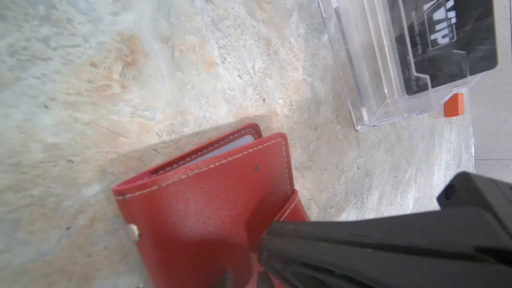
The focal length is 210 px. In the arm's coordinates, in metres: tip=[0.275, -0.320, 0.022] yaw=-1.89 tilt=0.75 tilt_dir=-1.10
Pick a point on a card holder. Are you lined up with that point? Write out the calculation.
Card holder: pixel (207, 221)
Where the gripper would land if lowered vertically: (223, 268)
Gap right in the picture: about -0.014 m
Gap up in the picture: about 0.026 m
Picture right, in the arm's axes = (cos(yaw), sin(yaw)) = (cos(-1.89), sin(-1.89)) = (-0.314, -0.949)
Picture up, in the arm's axes = (-sin(yaw), cos(yaw)) = (0.949, -0.314)
Move = gap right * picture right + gap up * picture up = -0.014 * (-0.314, -0.949) + 0.026 * (0.949, -0.314) = (0.029, 0.005) m
Target = tip + move = (0.275, -0.320) + (0.029, 0.005) = (0.304, -0.315) m
Distance to move = sqrt(0.029^2 + 0.005^2) = 0.029 m
Lined up (within 0.02 m)? 0.029 >= 0.02, so no
